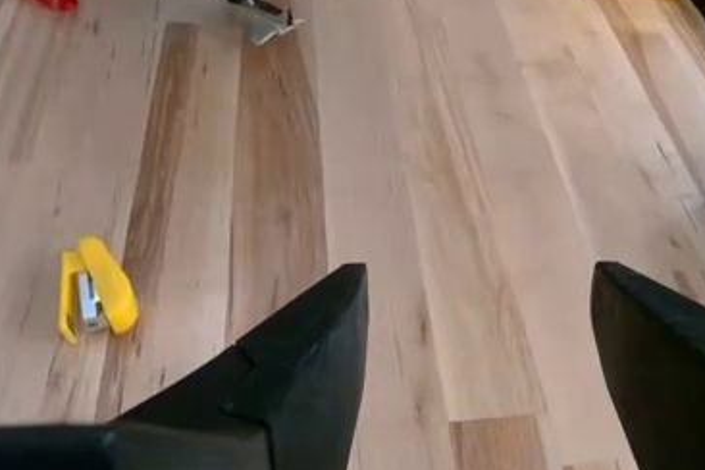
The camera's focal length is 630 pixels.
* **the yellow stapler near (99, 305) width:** 1.1 in
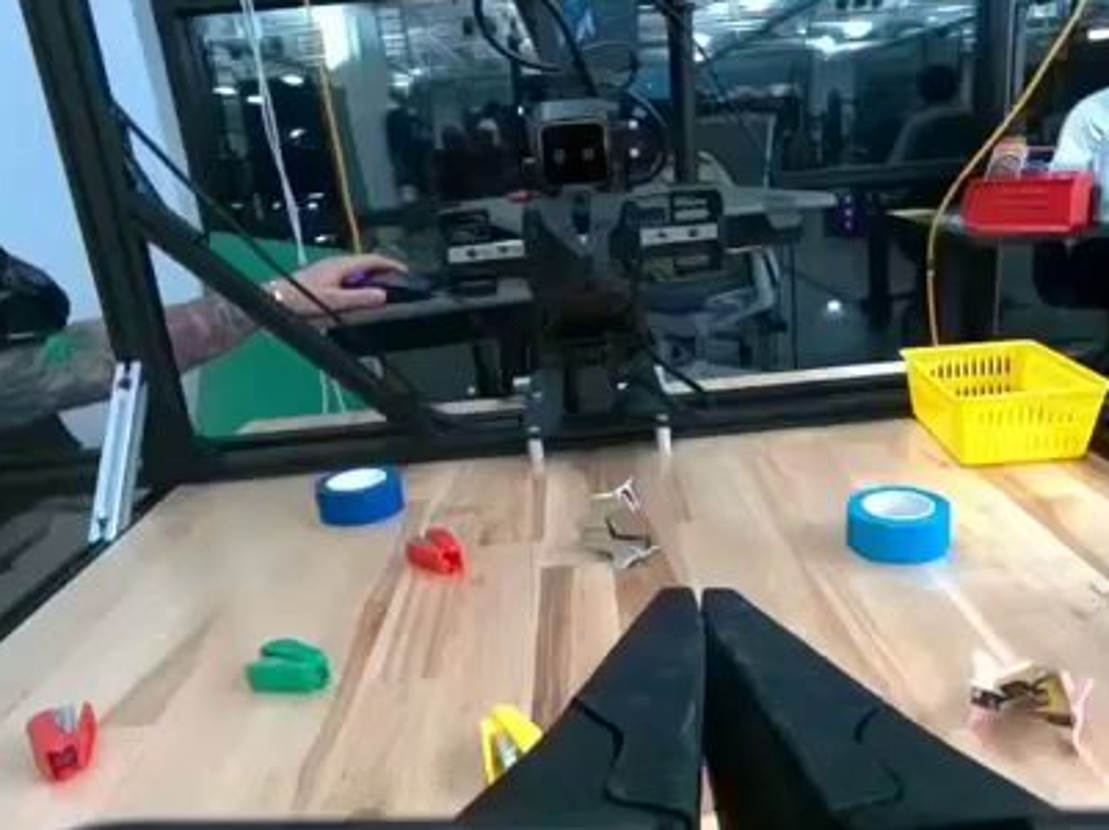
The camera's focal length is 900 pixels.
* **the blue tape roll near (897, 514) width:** 2.3 in
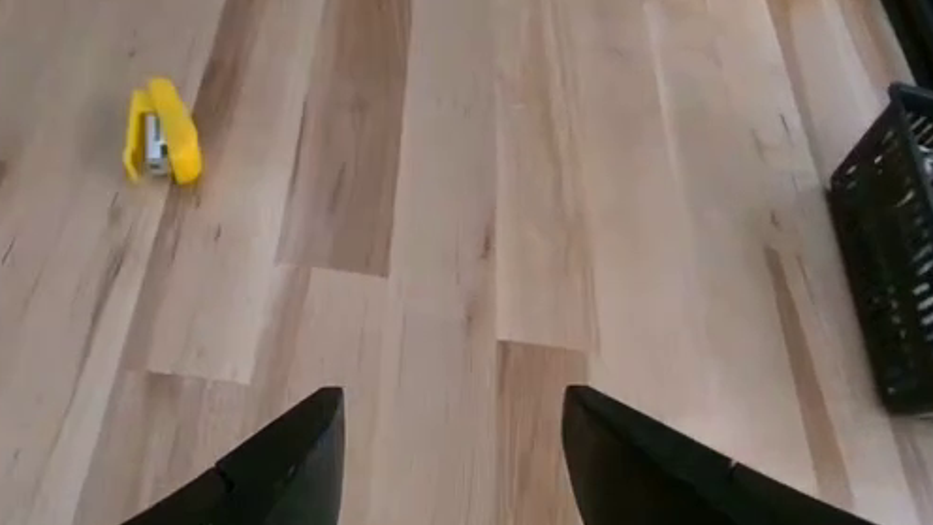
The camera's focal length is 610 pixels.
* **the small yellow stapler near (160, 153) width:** 1.0 in
